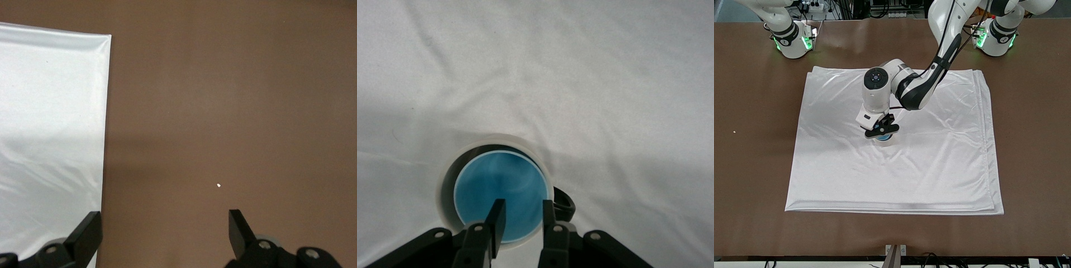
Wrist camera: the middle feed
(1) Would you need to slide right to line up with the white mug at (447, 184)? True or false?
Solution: False
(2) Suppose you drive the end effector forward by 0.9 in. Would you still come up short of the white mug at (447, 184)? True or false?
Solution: False
